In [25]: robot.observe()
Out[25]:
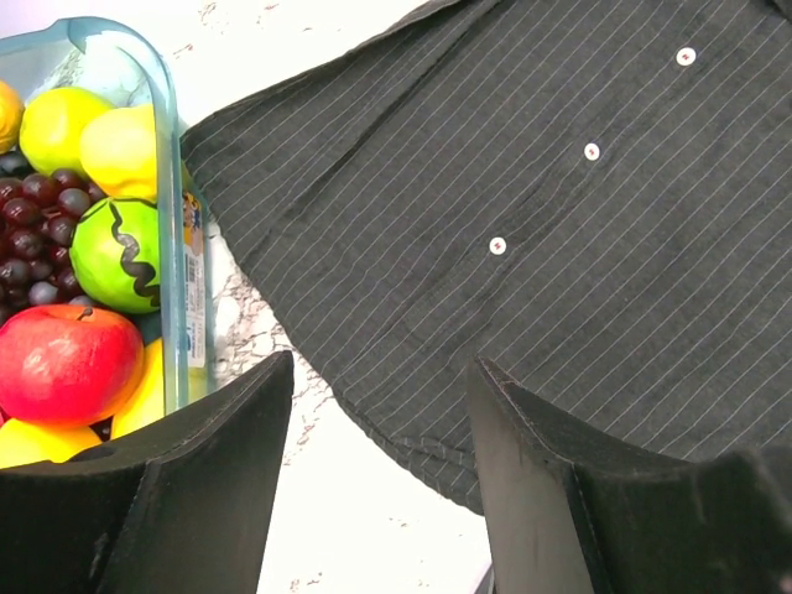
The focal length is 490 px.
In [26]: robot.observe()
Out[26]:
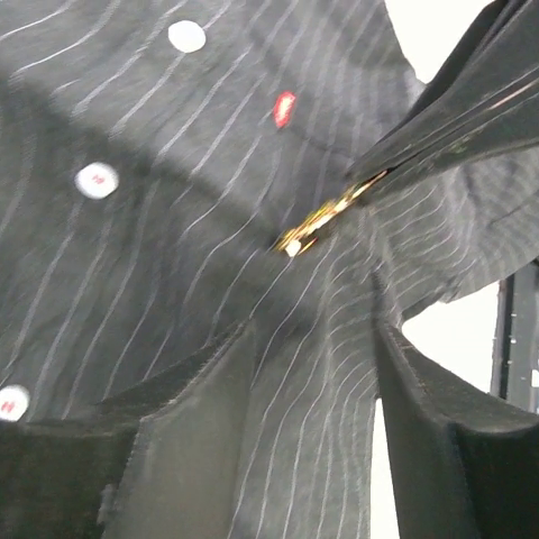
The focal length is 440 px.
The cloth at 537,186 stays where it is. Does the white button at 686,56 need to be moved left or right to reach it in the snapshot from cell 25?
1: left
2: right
1: left
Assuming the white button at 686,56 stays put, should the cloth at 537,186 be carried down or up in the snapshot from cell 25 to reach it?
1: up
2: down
1: up
